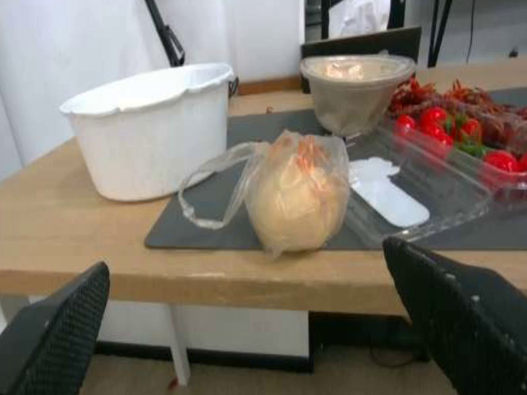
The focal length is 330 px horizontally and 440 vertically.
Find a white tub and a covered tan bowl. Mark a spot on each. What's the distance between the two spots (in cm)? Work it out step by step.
White tub: at (152, 131), depth ≈ 36.3 cm
Covered tan bowl: at (356, 89), depth ≈ 38.8 cm
Difference in the image plane ≈ 24.1 cm
Depth difference = 38.8 - 36.3 = 2.5 cm
Total distance = √(difference in the image plane² + depth difference²) = √(24.1² + 2.5²) = 24.2 cm
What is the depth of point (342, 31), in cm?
71.4
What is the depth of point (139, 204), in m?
0.404
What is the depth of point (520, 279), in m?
0.214
